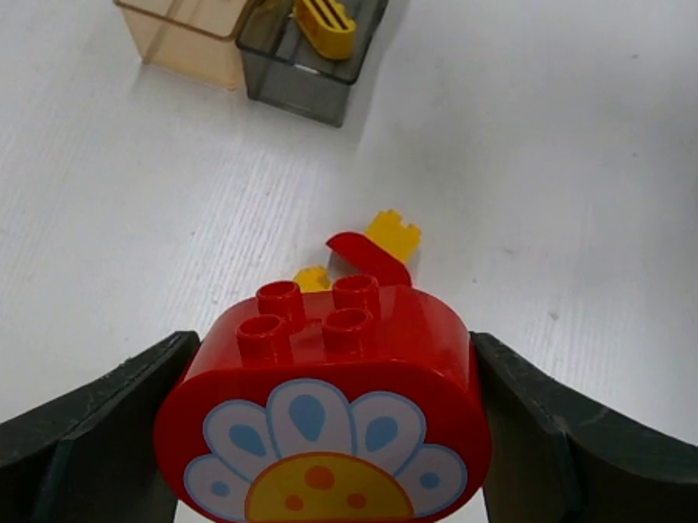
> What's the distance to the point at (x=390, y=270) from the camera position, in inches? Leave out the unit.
14.7
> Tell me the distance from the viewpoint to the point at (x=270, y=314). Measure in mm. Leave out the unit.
117
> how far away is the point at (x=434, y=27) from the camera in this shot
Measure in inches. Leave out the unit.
18.8
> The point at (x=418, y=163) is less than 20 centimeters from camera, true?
no
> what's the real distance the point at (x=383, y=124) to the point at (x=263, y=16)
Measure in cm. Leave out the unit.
11.0
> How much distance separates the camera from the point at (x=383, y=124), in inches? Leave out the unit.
17.5
